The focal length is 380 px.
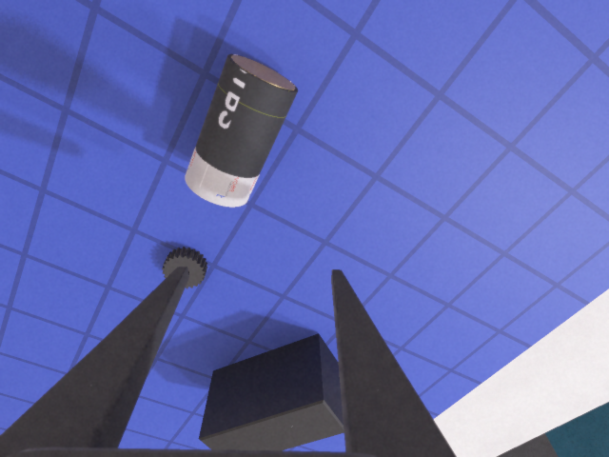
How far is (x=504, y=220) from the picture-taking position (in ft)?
0.740

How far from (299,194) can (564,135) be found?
14.4 cm

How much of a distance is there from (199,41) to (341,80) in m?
0.067

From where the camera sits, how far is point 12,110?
0.608 feet

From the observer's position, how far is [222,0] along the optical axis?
0.534 feet

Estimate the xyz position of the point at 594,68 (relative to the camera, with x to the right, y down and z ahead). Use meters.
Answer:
(0.139, -0.077, 0.181)

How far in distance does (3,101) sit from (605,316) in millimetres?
396

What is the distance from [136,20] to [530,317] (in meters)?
0.300

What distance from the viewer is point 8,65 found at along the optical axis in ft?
0.572

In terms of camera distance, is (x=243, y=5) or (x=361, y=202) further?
(x=361, y=202)

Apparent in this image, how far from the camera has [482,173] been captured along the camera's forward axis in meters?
0.209

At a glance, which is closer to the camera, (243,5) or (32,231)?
(243,5)

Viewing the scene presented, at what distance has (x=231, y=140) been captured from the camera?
16.2cm

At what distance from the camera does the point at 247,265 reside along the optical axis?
0.239 m

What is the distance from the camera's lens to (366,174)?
208mm

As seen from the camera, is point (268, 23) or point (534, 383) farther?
point (534, 383)

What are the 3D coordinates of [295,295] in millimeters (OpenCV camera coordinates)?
(-6, 45, 254)

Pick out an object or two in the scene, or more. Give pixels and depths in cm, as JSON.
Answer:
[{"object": "battery", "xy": [239, 130], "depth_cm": 16.0}, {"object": "block", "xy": [275, 399], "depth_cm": 24.3}, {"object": "gear", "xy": [188, 260], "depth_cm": 22.4}]
